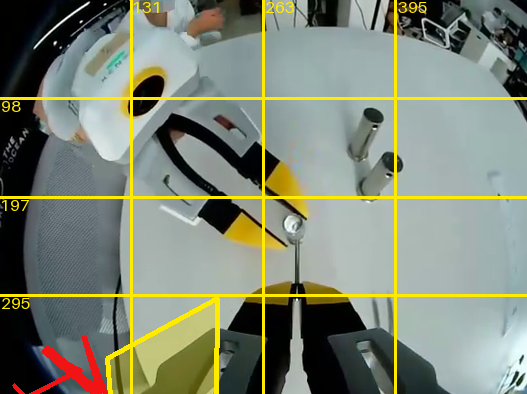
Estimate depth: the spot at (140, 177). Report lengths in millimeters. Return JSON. {"estimate_mm": 111}
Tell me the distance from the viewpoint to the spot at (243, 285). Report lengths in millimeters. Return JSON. {"estimate_mm": 174}
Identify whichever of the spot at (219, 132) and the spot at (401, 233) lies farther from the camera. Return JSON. {"estimate": "spot at (401, 233)"}
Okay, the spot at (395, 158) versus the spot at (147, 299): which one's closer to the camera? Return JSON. {"estimate": "spot at (395, 158)"}
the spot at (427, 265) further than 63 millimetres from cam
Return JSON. {"estimate": true}
